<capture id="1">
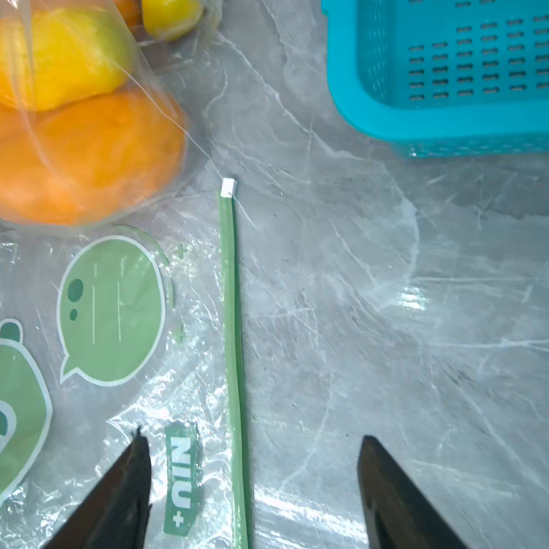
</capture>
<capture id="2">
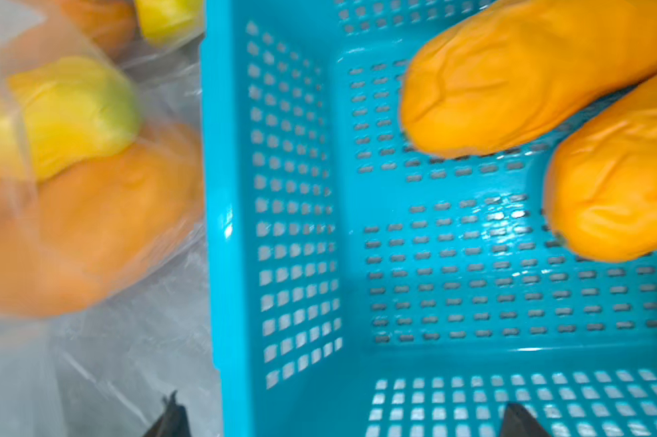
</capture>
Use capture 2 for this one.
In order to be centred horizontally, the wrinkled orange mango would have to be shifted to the left.
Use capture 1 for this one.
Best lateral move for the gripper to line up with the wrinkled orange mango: left.
